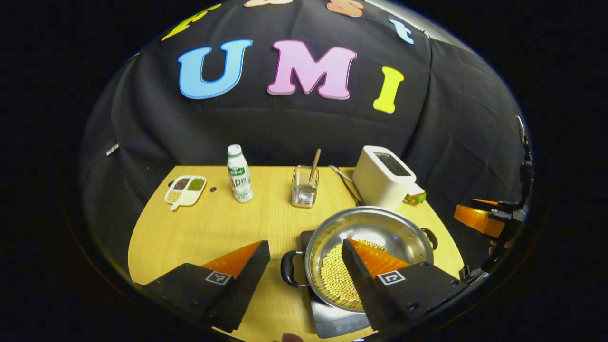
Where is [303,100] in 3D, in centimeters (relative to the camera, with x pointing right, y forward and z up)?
(0.0, 56.1, 34.2)

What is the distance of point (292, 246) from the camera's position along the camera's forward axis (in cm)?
34.9

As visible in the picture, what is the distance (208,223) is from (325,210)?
0.372m

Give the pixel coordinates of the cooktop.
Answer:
(332, 318)

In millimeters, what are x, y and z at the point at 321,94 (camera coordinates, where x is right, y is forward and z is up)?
(75, 552, 375)

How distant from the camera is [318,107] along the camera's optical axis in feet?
1.937

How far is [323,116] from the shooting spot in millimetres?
620

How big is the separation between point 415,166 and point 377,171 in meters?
0.666

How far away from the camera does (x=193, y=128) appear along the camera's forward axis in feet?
1.714

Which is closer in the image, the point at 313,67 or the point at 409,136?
the point at 313,67

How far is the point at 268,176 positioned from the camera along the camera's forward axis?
0.607m

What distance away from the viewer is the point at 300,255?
1.065ft

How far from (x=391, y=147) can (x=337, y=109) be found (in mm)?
447

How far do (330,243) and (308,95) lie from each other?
1.956ft

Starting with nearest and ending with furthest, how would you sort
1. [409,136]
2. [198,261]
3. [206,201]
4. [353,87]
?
[198,261] → [206,201] → [353,87] → [409,136]

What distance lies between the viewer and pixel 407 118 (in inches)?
26.52

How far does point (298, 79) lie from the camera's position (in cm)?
49.5

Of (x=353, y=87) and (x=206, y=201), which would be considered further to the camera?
(x=353, y=87)
